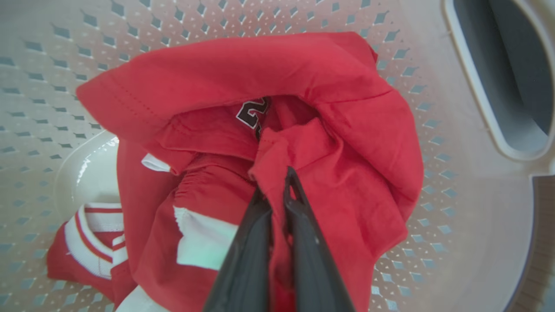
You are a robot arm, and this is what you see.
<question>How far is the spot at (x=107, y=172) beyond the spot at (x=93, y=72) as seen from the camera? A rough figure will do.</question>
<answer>It's 0.04 m farther away.</answer>
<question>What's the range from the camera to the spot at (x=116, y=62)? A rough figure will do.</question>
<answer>I'd say 0.12 m.</answer>
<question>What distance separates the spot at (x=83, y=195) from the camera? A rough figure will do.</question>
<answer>It's about 0.15 m away.</answer>
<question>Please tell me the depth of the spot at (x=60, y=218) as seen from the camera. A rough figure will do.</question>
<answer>That's 0.14 m.</answer>
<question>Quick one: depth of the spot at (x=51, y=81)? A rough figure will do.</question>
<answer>The spot at (x=51, y=81) sits about 0.11 m away.</answer>
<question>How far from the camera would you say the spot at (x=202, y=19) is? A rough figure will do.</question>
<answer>Depth: 0.13 m.</answer>
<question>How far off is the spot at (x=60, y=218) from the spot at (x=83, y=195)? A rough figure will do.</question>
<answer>0.02 m or so.</answer>
